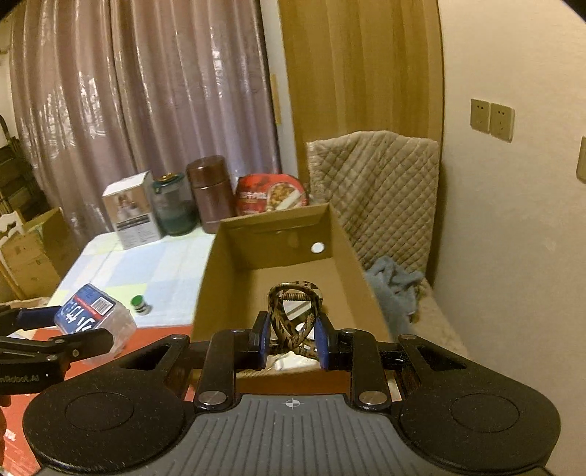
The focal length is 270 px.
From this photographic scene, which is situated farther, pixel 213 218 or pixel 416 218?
pixel 416 218

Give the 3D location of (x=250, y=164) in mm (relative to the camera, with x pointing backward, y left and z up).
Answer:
(-1597, 249, 542)

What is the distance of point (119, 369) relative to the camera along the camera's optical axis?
0.060m

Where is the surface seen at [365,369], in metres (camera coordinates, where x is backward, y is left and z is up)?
(-0.069, -0.021, -0.032)

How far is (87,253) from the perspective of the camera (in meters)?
0.734

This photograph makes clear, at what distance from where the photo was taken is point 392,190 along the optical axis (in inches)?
30.68

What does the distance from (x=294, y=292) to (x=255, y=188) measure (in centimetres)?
60.8

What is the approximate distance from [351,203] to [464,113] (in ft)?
1.535

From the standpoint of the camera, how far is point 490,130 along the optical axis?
53.4cm

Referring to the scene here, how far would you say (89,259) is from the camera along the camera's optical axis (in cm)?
70.5

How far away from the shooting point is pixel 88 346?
140 mm

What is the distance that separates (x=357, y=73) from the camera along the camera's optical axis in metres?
0.637

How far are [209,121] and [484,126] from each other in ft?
4.485

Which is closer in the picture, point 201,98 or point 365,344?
point 365,344

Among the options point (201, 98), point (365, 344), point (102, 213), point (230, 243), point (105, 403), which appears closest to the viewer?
point (105, 403)

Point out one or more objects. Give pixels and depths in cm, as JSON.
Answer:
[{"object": "patterned brown hair clip", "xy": [295, 319], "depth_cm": 13.8}, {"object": "quilted chair", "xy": [381, 194], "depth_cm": 78.4}, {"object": "cardboard box", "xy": [216, 278], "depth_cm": 42.9}]

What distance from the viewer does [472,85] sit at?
21.20 inches

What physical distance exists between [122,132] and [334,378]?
1.718 m
